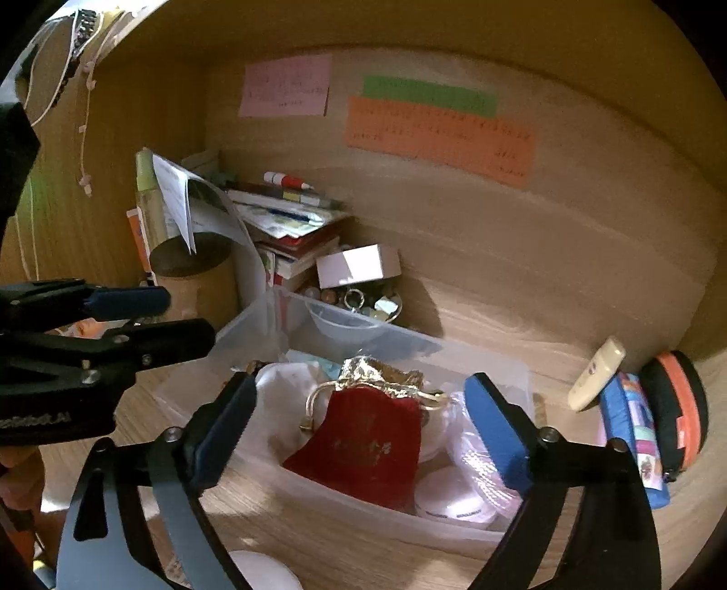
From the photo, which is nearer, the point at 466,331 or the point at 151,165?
the point at 151,165

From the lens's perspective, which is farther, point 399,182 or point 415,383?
point 399,182

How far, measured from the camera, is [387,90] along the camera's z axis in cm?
23.9

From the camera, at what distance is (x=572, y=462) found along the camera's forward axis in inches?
2.11

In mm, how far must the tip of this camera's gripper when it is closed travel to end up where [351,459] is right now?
49

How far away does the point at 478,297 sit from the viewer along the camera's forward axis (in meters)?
0.310

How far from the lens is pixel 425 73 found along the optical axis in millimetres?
213

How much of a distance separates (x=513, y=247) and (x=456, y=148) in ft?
0.397

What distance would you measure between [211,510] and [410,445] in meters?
0.162

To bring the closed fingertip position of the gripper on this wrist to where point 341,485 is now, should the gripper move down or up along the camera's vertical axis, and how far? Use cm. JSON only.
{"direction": "down", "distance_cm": 6.0}

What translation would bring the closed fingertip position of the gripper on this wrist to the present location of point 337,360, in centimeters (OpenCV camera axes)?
(-2.4, 2.5, 16.8)

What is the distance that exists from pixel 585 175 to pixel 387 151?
21.8 centimetres

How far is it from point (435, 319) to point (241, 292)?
9.36 inches

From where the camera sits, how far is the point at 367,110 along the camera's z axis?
0.259 m

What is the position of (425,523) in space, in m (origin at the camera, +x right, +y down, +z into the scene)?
(0.035, 0.114, 0.109)

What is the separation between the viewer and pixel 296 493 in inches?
5.77

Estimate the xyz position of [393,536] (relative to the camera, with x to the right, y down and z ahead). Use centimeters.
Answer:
(2.5, 17.1, 15.2)

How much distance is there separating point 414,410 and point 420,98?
0.946 feet

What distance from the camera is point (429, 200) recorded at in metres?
0.285

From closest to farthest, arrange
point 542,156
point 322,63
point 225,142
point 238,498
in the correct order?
point 238,498 → point 542,156 → point 322,63 → point 225,142

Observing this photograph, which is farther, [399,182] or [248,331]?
[399,182]

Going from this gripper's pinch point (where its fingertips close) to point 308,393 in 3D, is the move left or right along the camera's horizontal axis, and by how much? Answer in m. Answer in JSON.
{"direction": "left", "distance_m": 0.035}

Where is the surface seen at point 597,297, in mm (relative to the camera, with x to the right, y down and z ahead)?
(277, -6, 240)

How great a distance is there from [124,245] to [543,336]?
1.891ft

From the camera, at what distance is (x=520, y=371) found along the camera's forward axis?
0.712ft

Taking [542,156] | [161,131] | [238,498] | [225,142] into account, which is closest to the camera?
[238,498]

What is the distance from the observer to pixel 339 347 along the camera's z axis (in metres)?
0.288
